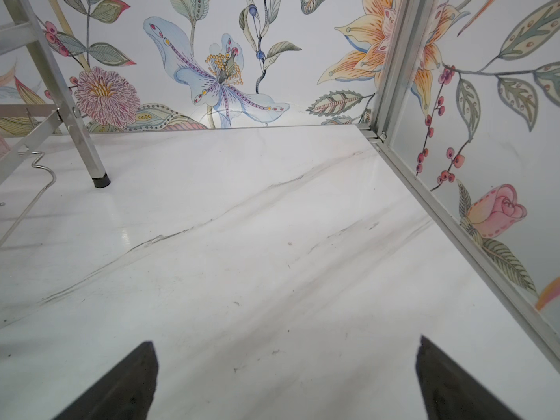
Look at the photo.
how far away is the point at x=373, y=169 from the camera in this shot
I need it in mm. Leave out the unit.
356

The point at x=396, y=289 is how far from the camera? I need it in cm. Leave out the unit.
22.5

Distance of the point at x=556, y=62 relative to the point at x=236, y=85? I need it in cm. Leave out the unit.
39.6

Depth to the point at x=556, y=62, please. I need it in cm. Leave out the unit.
23.4

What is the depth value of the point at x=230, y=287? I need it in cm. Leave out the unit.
22.1

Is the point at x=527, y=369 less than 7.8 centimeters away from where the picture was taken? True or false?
False.

